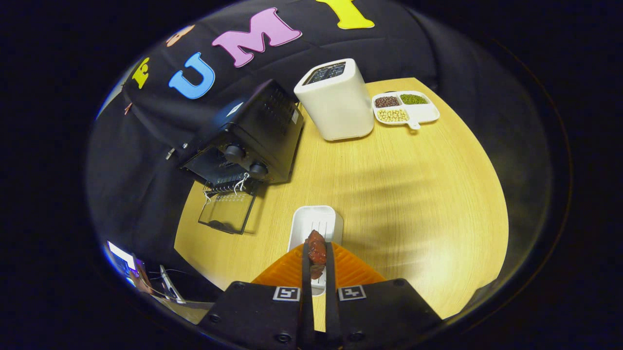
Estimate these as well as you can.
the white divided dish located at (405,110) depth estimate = 10.4 inches
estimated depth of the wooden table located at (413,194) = 8.1 inches
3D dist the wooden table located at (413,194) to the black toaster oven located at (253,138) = 10.7 inches
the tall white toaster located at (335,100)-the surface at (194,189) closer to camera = the tall white toaster located at (335,100)
